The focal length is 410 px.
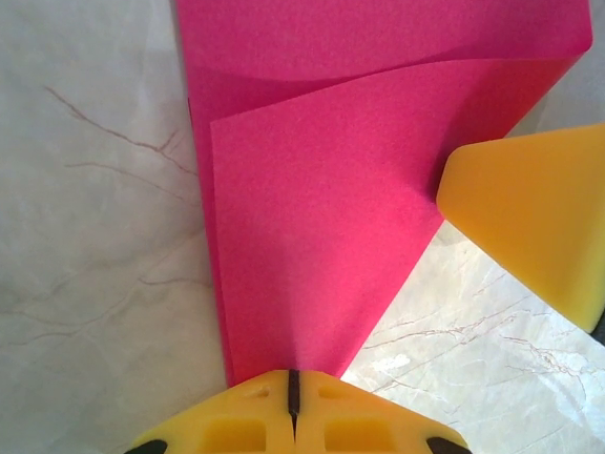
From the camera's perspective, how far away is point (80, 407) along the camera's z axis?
0.226 ft

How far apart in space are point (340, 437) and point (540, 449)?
18.4 cm

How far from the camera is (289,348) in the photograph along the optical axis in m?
0.086

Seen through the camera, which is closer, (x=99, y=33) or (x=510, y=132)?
(x=99, y=33)

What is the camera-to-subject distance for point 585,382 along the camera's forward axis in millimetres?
200

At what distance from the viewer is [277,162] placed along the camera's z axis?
70 mm

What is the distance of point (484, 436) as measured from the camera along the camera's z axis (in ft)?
0.526

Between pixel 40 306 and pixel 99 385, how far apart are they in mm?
18

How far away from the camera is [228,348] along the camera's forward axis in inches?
3.15

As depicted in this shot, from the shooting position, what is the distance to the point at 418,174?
8.8cm

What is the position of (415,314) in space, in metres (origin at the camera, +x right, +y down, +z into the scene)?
(0.030, 0.023, 0.109)

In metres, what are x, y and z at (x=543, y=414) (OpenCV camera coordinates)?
(0.109, 0.085, 0.185)

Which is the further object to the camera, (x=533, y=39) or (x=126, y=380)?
(x=533, y=39)

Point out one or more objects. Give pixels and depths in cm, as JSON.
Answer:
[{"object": "sheet", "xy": [318, 194], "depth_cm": 7.7}]

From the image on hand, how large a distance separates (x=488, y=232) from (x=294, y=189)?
3.8 cm

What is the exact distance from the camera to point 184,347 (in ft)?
0.248

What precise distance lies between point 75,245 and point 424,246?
72 millimetres

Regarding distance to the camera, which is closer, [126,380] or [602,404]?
[126,380]
